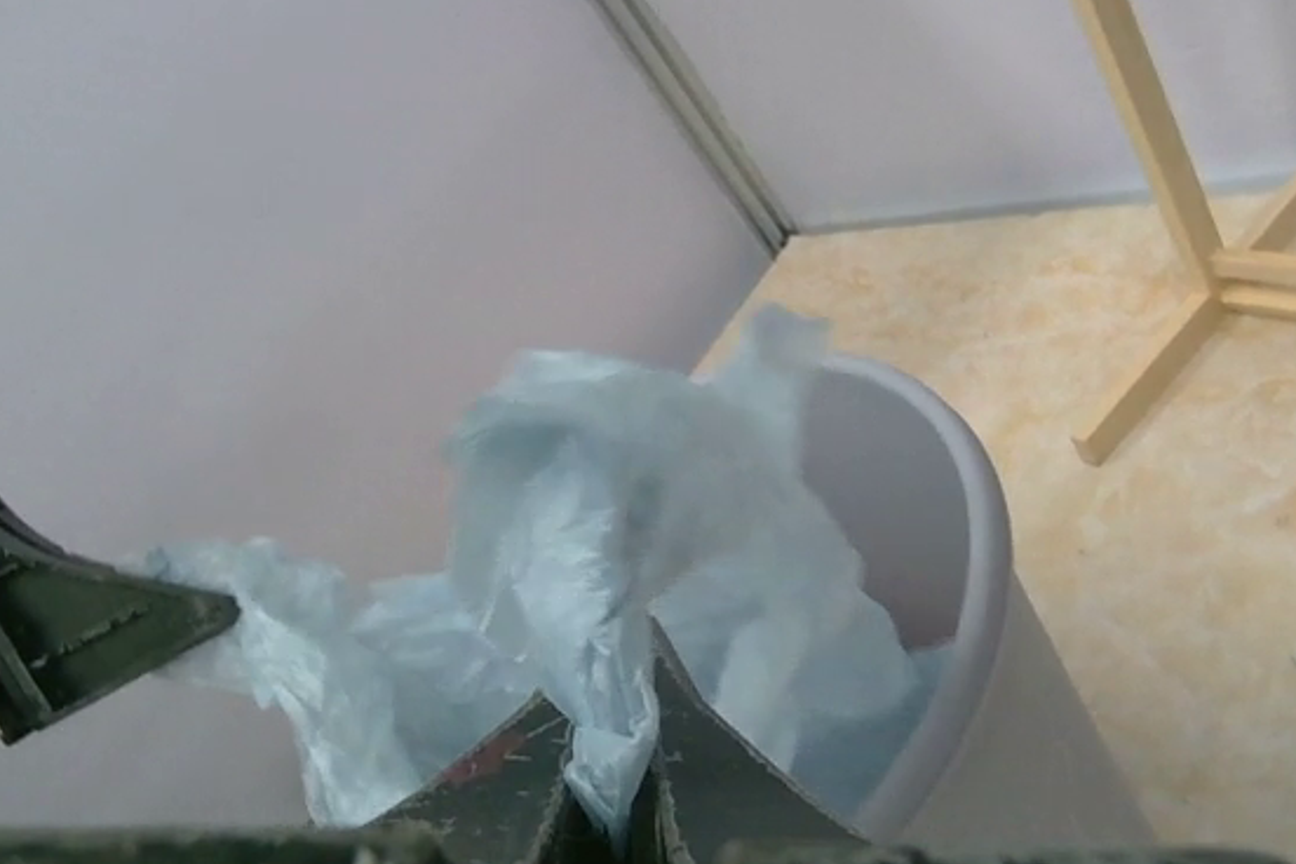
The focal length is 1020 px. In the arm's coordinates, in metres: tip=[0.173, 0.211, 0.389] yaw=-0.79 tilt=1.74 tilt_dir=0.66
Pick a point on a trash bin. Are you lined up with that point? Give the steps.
Trash bin: pixel (933, 534)
Spot straight below the gripper: below the image
Gap right in the image ≈ 0.018 m
Gap up in the image ≈ 0.161 m
Image right, in the arm's axes = (cos(yaw), sin(yaw)) = (cos(-0.79), sin(-0.79)) = (0.704, -0.710)
Image up, in the arm's axes = (-sin(yaw), cos(yaw)) = (0.710, 0.704)
Move = gap right * image right + gap up * image up = 0.018 * (0.704, -0.710) + 0.161 * (0.710, 0.704) = (0.127, 0.101) m
New position = tip + move = (0.173, 0.211) + (0.127, 0.101) = (0.300, 0.312) m
Distance to move = sqrt(0.127^2 + 0.101^2) = 0.162 m
Lined up (within 0.02 m)? 0.162 >= 0.02, so no
